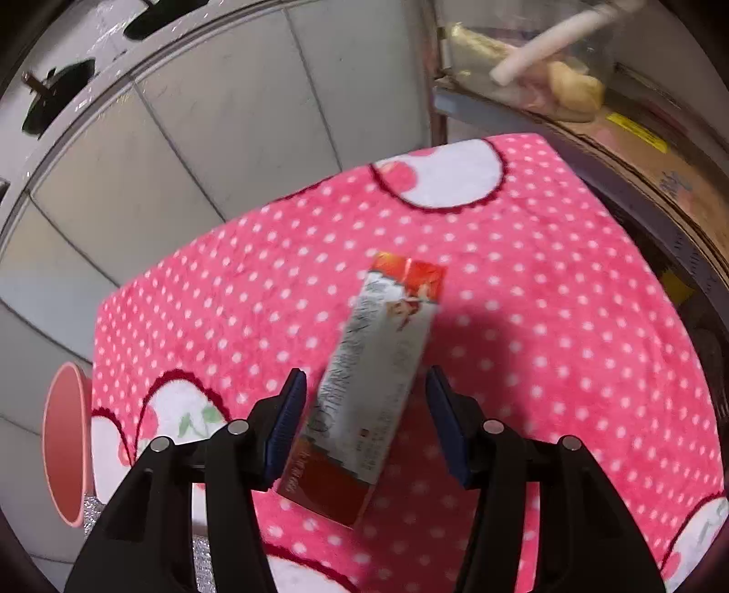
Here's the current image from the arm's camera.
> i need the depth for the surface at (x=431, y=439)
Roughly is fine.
12 centimetres
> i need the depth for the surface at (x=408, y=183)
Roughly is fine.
20 centimetres
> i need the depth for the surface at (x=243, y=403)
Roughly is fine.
15 centimetres
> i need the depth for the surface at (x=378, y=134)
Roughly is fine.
82 centimetres
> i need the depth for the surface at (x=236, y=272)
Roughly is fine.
20 centimetres
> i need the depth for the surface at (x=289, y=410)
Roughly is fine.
9 centimetres
